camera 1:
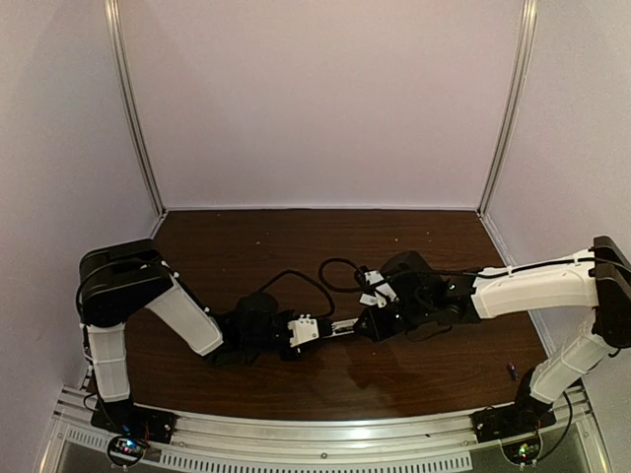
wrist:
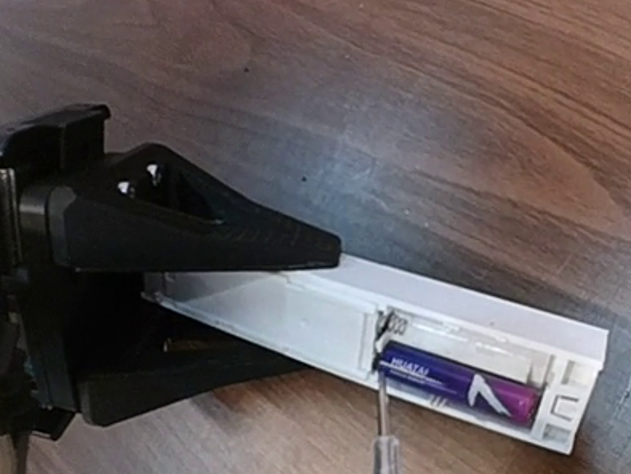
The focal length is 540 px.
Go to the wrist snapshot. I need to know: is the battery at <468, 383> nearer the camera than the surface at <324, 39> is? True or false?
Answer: True
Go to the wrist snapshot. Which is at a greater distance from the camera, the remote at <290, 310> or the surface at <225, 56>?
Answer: The surface at <225, 56> is further away.
